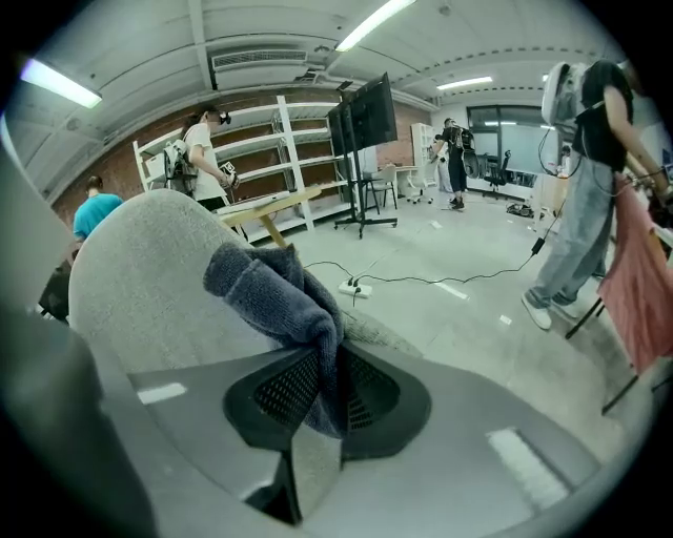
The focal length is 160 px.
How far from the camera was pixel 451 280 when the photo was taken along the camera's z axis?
0.96 m

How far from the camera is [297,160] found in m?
1.91

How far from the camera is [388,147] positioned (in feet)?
10.35

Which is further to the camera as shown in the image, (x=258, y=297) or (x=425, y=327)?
(x=425, y=327)

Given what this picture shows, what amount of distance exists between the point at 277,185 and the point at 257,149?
0.67 meters

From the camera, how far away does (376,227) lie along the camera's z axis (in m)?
2.02

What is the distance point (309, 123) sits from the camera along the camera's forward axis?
2.22 m

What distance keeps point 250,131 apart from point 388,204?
109.26 inches

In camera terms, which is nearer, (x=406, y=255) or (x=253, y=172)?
(x=406, y=255)

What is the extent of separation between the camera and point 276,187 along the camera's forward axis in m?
2.45

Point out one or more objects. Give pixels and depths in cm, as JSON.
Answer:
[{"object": "cloth", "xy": [280, 299], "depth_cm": 8.2}]

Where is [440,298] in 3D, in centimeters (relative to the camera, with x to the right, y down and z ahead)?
(64.7, 21.7, 85.7)

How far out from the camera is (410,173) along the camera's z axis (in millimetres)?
3169

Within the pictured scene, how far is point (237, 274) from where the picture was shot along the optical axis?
8.1cm

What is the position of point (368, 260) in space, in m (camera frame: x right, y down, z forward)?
(0.302, -0.031, 1.385)

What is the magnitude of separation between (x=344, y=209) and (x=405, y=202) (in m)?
1.34

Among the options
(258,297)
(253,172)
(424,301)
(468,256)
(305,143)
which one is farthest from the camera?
(305,143)

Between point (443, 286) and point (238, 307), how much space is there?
1.17 m
